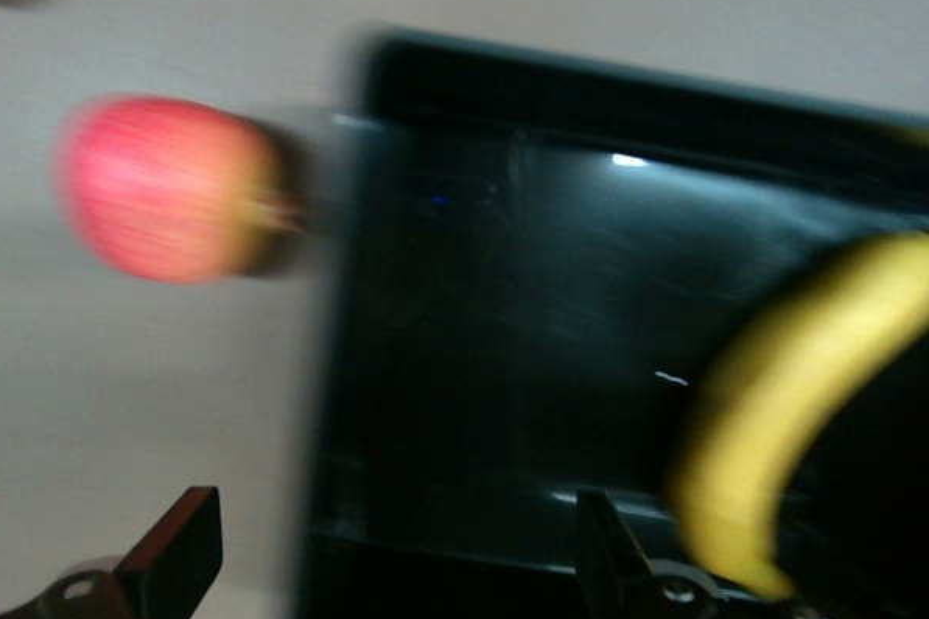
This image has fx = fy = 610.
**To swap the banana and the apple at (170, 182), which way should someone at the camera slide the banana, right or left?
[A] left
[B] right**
A

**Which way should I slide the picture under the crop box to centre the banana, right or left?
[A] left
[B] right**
A

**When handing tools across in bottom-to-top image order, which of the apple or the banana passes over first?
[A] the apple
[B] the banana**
B

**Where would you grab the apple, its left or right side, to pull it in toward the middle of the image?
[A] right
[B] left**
A

